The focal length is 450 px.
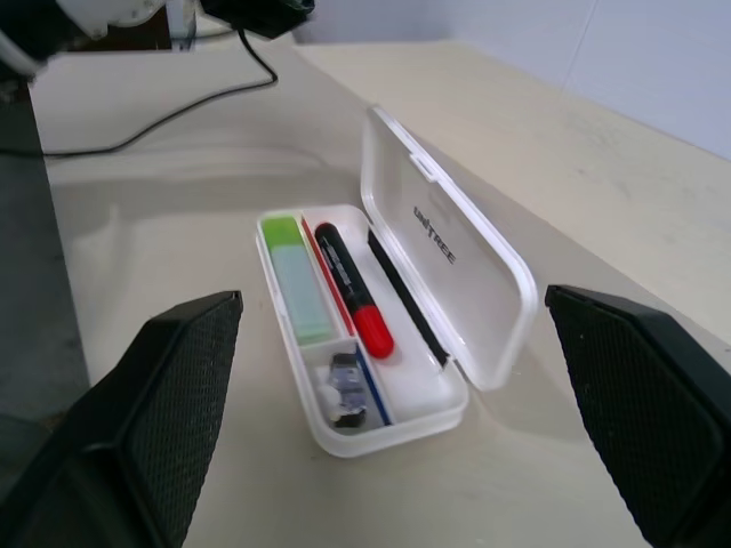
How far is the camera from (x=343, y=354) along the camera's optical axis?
0.835 feet

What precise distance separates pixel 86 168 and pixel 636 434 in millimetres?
420

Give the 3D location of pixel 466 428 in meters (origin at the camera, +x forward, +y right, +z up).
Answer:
(0.230, 0.055, -0.080)

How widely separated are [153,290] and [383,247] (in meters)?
0.15

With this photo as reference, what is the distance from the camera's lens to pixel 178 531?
6.6 centimetres

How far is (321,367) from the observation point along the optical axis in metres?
0.25

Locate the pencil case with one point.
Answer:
(480, 279)

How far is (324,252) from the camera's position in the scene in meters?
0.31

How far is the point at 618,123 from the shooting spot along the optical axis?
62.8 centimetres

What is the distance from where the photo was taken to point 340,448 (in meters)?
0.21

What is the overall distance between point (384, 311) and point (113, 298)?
0.546 feet

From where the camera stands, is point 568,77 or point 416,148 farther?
point 568,77

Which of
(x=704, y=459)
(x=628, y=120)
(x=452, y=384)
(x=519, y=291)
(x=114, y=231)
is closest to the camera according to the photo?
(x=704, y=459)

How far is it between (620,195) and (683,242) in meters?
0.08

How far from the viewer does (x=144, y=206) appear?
0.34 meters

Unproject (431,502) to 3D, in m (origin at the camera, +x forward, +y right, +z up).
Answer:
(0.201, 0.032, -0.103)

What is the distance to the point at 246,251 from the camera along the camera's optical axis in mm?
320

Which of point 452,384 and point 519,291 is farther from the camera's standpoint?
point 452,384
